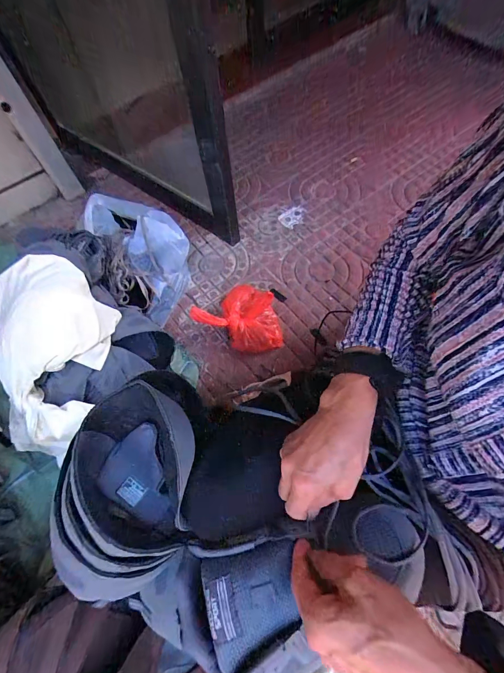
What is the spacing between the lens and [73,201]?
116.6cm

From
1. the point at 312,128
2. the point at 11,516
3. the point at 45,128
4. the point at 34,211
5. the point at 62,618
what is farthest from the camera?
the point at 312,128

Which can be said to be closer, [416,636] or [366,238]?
[416,636]

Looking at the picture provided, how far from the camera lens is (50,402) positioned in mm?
707

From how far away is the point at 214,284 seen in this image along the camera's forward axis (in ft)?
3.261

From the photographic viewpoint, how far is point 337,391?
297 mm

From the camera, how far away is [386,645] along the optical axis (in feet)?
0.611

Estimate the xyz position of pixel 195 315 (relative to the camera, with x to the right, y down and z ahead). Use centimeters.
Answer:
(-14.3, -5.1, 77.2)

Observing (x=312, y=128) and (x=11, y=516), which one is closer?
(x=11, y=516)

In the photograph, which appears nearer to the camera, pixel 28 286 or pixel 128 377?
pixel 28 286

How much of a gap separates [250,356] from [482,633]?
0.675 metres

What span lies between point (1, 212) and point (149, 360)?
851mm

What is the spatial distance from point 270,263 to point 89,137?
0.756 metres

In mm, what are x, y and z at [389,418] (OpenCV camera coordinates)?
(152, 92, 344)

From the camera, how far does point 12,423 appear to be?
2.542 ft

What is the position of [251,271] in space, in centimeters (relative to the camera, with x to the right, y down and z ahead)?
(-0.2, -21.0, 100.7)

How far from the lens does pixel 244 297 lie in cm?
86.1

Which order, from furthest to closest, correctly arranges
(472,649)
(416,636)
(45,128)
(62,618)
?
1. (45,128)
2. (62,618)
3. (472,649)
4. (416,636)

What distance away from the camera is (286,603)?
0.837 feet

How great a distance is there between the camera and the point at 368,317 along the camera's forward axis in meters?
0.313

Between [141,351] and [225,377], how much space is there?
229mm

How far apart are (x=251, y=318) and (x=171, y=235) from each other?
31.0 cm

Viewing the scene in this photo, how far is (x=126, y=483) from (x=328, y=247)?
911 millimetres
